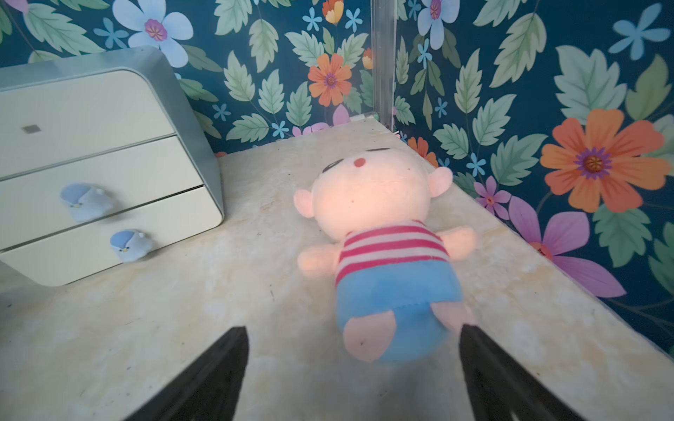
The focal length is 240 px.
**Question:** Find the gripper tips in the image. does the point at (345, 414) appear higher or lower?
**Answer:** Lower.

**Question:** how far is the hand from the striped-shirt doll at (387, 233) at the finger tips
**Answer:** 87 mm.

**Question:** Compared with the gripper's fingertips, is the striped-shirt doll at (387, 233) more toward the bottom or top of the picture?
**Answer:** Top.

